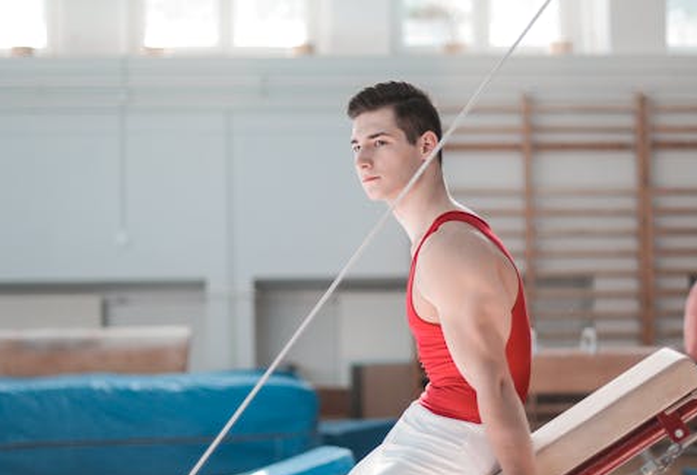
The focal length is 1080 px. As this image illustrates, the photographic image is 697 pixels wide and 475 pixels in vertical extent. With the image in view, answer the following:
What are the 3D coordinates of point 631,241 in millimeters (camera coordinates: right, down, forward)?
(2198, 33, 8312)

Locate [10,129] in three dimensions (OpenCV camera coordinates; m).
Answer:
(-2.55, -0.81, 8.33)

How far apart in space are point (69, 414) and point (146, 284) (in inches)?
120

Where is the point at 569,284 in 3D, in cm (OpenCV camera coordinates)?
(174, 37, 846)

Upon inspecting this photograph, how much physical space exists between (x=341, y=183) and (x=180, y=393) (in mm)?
3112

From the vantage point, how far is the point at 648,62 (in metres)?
8.32

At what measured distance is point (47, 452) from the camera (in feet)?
18.0

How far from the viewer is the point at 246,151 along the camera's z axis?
329 inches

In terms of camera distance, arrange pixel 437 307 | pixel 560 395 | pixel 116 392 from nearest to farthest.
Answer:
1. pixel 437 307
2. pixel 116 392
3. pixel 560 395

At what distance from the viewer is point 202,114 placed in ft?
27.4

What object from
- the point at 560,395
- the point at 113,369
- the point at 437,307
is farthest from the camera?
the point at 560,395

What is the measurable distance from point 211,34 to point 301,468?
4.85 metres

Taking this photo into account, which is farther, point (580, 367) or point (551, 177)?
point (551, 177)

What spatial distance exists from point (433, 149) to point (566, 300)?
660 centimetres

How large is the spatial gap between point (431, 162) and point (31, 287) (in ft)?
22.8

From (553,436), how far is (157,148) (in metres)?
6.55

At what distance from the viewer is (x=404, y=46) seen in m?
8.77

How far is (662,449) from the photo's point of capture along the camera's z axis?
24.5 feet

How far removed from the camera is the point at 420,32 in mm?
8791

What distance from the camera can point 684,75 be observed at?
835 centimetres

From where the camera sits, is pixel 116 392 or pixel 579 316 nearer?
pixel 116 392

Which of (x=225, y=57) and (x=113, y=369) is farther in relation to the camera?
(x=225, y=57)

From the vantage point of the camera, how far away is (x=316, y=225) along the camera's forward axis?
27.2ft
